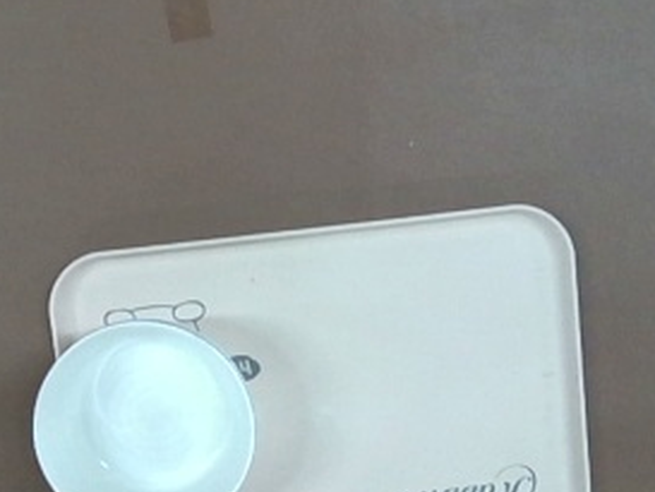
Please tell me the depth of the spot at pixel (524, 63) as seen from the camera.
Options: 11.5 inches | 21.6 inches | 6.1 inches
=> 21.6 inches
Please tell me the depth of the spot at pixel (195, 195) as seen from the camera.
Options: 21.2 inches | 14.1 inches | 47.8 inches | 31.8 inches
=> 21.2 inches
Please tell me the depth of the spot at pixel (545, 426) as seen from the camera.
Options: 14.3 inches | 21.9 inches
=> 21.9 inches
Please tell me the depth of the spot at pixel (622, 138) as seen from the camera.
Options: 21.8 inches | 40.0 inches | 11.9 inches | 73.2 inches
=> 21.8 inches
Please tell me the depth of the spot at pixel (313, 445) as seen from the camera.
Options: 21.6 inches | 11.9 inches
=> 21.6 inches
